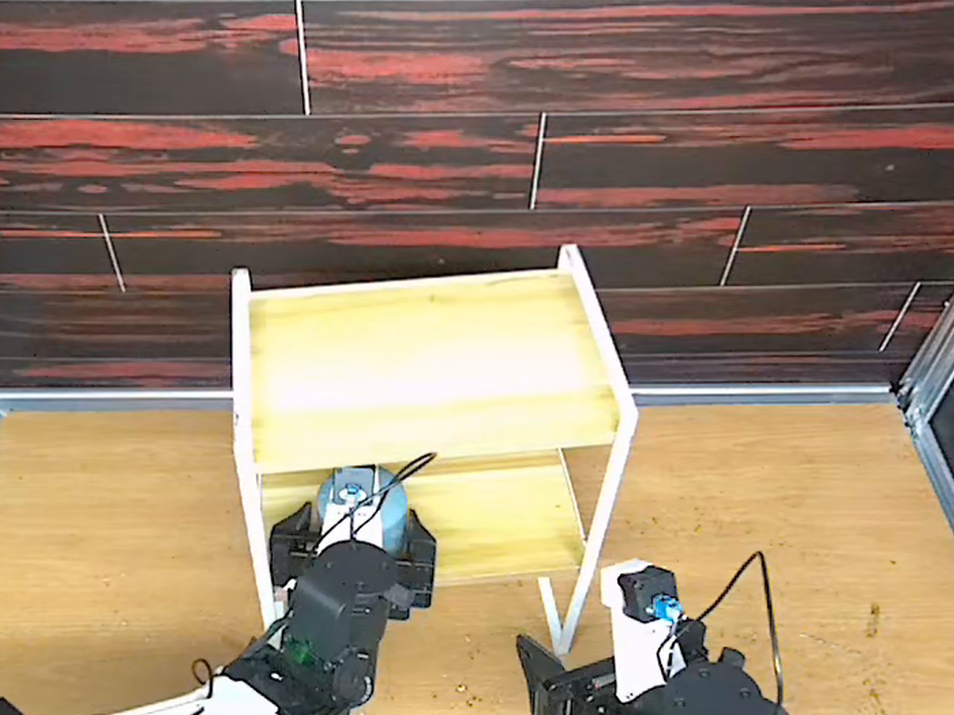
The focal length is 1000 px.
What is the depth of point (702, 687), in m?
0.596
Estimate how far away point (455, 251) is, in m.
1.076
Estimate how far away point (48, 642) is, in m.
1.040
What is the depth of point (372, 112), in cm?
94.9
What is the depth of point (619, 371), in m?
0.756
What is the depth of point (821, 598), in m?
1.053
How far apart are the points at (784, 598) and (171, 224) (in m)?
0.762
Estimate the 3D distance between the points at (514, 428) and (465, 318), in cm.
14.3
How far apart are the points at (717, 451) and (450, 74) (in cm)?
53.7
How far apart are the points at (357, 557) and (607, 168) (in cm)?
53.4
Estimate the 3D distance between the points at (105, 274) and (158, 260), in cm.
6.8
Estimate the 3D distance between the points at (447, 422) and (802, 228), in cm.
56.1
